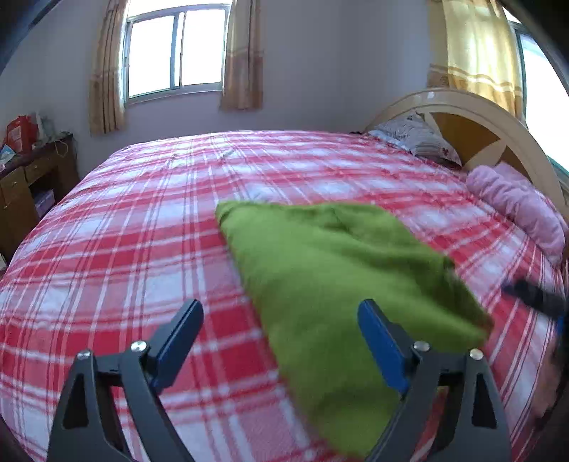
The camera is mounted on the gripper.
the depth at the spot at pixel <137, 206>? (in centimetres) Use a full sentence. In camera coordinates, the spot at pixel <137, 206> has a depth of 34.1 centimetres.
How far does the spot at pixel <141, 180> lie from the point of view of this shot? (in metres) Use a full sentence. The estimated depth of the spot at pixel <141, 180> from the camera is 0.451 metres.
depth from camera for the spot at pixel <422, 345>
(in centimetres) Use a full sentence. The camera sees the spot at pixel <422, 345> at a depth of 6.6 centimetres.
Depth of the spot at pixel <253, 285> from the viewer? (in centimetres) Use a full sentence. In camera coordinates, the spot at pixel <253, 285> has a depth of 18.4 centimetres.
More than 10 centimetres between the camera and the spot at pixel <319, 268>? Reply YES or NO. YES
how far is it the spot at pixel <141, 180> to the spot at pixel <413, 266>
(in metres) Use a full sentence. From the spot at pixel <141, 180> to the spot at pixel <413, 266> it is 0.573 metres.
